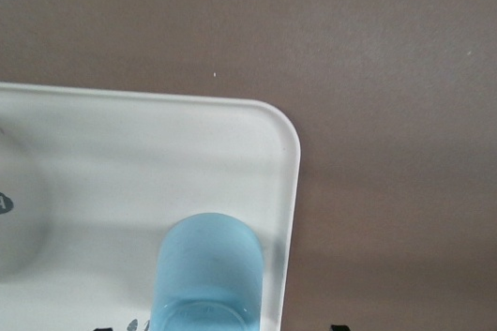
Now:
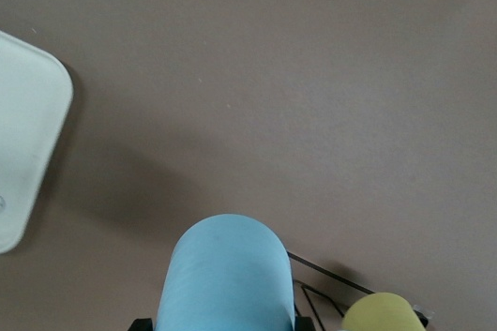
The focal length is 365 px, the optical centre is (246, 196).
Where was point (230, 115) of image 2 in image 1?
out of view
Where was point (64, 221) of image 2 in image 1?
[317, 315]
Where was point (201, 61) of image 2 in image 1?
[468, 21]
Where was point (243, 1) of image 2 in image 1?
out of view
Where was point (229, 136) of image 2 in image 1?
out of view
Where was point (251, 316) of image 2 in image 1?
moved
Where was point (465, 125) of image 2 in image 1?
out of view
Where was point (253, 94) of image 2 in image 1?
out of view
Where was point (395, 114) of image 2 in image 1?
out of view
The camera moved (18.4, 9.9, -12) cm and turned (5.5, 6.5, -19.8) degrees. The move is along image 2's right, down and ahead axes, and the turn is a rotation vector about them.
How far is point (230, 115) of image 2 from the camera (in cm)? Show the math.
Match in image 1: out of view, so can't triangulate
Estimated depth ≈ 38.3 cm
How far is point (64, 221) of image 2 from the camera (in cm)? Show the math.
Match in image 1: (317, 315)
Lens distortion: small
Corrected for the turn = (317, 315) rotated by (-5.5, -6.5, 19.8) degrees = (226, 364)
Shift in x = 226 − 64 = 162 px
Pixels from centre = 226 − 246 = -20 px
Depth = (focal length × move right − pixels from centre × move ahead) / shift = (365 × 18.4 − (-20) × (-12)) / 162 = (6716 − 240) / 162 = 6476 / 162 = 40.0 cm
